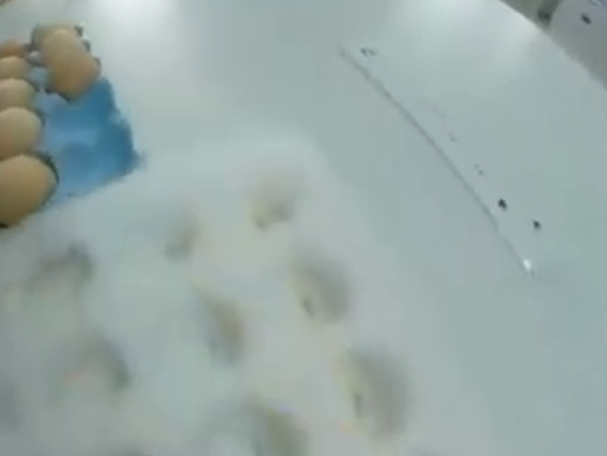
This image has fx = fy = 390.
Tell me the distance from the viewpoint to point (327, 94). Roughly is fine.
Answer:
It's roughly 30 centimetres from the lens.
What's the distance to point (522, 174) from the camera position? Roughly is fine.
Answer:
It's roughly 30 centimetres from the lens.
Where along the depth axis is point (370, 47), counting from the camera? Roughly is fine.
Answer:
Looks like 38 centimetres.
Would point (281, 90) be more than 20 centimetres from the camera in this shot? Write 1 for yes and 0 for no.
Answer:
1
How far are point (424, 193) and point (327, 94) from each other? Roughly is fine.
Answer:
Somewhere around 11 centimetres.
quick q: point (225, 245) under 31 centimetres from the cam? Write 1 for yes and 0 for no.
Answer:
1
